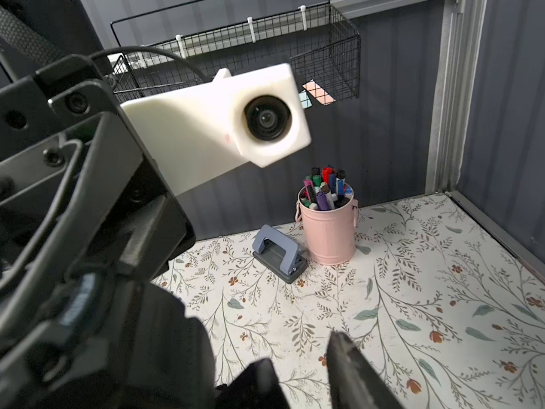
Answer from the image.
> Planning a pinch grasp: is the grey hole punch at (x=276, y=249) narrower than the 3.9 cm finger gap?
No
